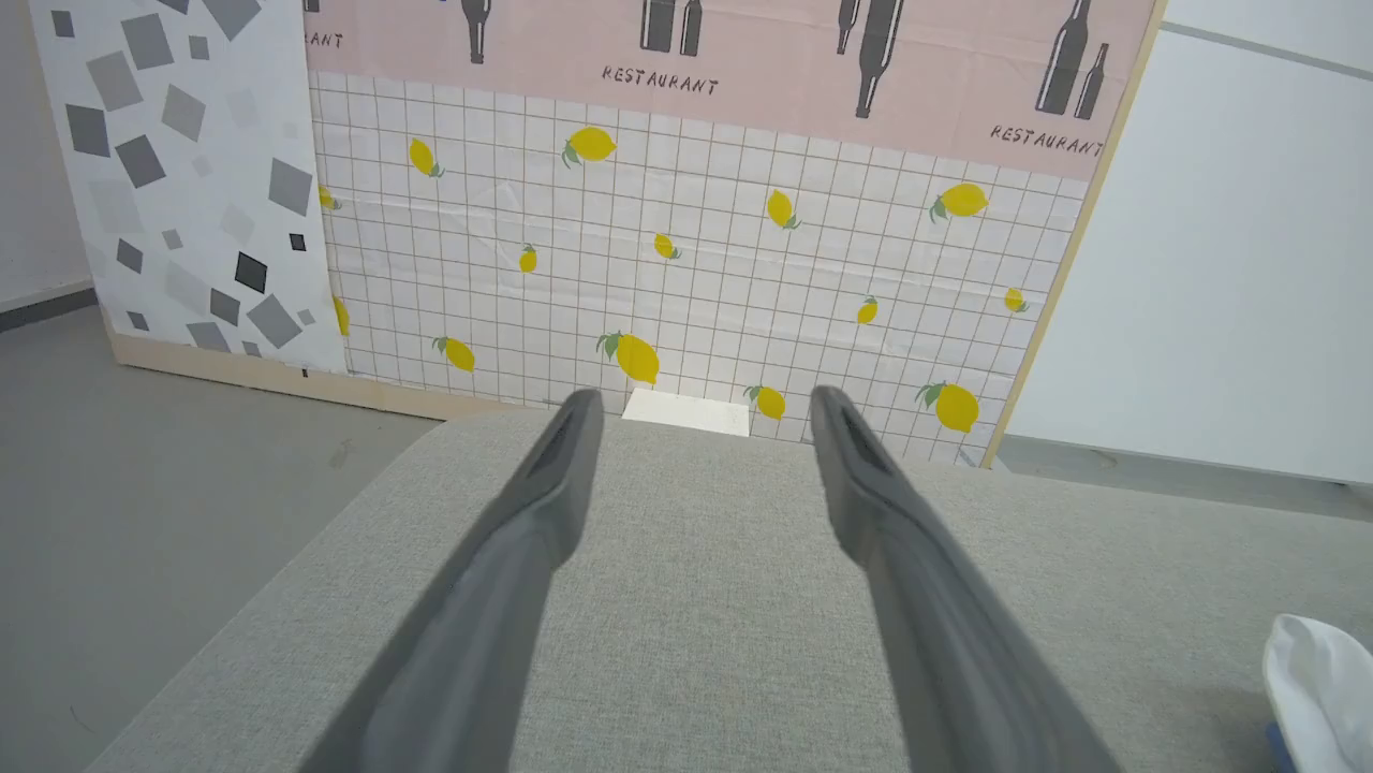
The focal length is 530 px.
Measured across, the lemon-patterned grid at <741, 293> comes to 0.466 m.
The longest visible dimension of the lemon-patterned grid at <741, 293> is 1.266 m.
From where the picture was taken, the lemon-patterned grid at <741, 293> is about 0.925 m away.
